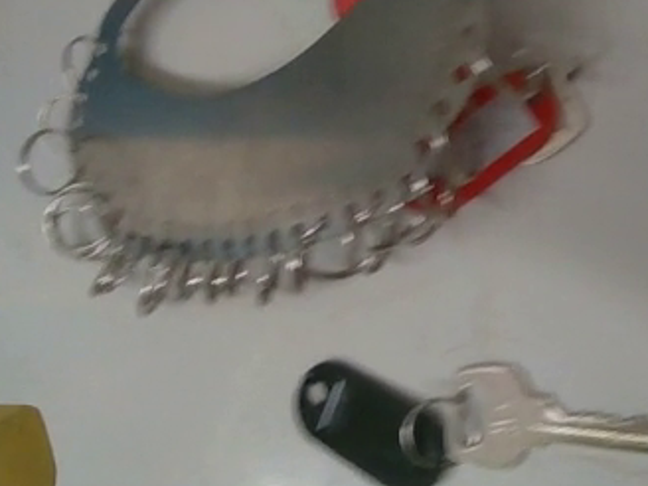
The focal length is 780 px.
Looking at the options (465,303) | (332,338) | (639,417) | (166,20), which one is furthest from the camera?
(166,20)

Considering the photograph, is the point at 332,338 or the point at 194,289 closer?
the point at 332,338

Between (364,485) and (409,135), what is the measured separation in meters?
0.09

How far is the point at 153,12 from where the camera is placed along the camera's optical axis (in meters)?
0.28

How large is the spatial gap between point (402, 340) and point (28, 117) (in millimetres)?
183

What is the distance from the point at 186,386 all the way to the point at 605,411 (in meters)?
0.13

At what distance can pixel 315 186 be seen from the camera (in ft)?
0.69

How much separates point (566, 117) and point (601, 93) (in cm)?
1.1

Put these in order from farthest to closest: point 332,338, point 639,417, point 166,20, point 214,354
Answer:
point 166,20 → point 214,354 → point 332,338 → point 639,417

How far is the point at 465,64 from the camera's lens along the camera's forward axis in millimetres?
176

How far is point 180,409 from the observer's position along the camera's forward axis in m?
0.25

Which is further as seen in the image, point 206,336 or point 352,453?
point 206,336

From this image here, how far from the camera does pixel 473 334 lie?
0.20 meters

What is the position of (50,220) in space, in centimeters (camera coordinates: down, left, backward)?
(-0.9, 9.8, -29.4)

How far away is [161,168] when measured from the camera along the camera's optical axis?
0.844 ft

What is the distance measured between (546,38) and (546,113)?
0.071 ft

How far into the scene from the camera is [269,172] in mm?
222

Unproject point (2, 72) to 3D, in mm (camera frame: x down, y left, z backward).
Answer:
(-69, 129, -323)

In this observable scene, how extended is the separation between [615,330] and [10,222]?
22.7 centimetres

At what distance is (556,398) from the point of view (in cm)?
18.6

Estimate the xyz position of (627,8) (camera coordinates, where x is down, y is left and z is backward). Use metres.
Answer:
(-0.059, -0.077, -0.186)

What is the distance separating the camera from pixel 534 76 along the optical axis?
18.9cm

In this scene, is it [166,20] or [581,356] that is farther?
[166,20]
